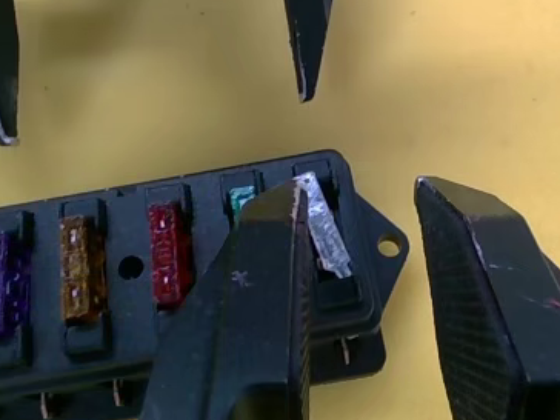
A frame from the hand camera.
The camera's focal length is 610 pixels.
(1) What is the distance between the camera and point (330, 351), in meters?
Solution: Looks like 0.133 m.
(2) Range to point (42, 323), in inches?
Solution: Depth: 5.2 in.
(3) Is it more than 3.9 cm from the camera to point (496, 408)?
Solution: Yes.
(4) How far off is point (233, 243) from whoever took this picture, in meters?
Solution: Estimated at 0.077 m.
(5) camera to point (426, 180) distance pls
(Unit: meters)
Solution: 0.102 m, roughly.
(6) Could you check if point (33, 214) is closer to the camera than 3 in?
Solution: No.
